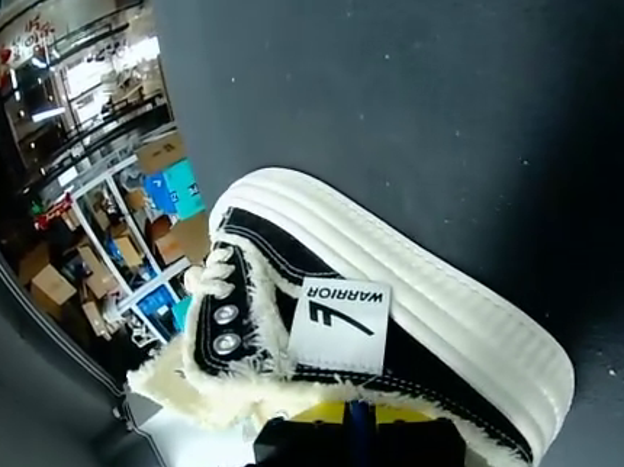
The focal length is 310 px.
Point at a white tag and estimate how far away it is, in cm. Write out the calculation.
Position in the image: (343, 315)
Edge pixels: (295, 318), (386, 330)
Apparent size = sqrt((386 - 295)**2 + (330 - 318)**2) = 92 px
Physical size ~ 3.2 cm
Distance from the camera = focal length * physical size / apparent size = 310 * 3.2 / 92 = 10.8 cm
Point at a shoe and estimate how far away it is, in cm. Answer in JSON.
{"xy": [266, 224], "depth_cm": 14.9}
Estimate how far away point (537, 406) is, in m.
0.077
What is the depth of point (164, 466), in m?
2.477
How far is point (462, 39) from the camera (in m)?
0.064
